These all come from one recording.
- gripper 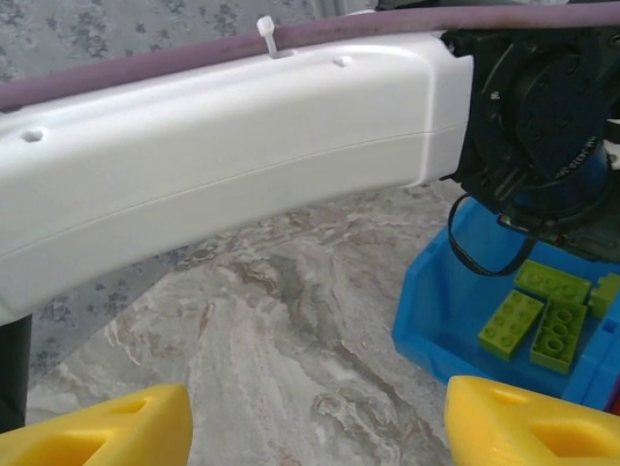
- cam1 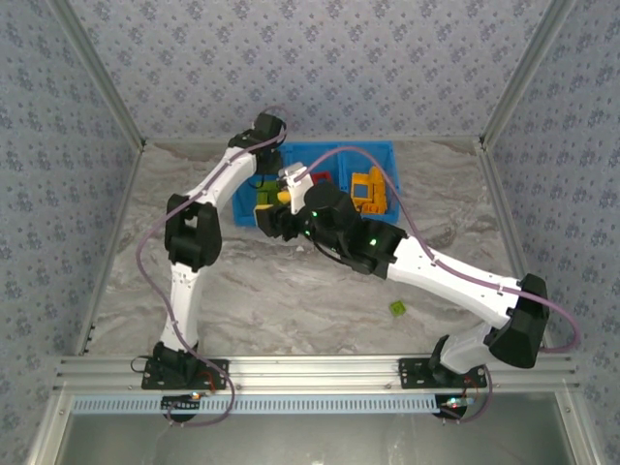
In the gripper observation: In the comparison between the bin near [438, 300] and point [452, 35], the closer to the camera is point [452, 35].
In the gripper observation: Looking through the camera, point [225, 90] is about fourteen centimetres away.
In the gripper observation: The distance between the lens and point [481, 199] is nineteen centimetres.
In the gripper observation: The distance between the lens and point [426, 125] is sixteen centimetres.
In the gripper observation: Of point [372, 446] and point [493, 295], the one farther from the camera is point [493, 295].
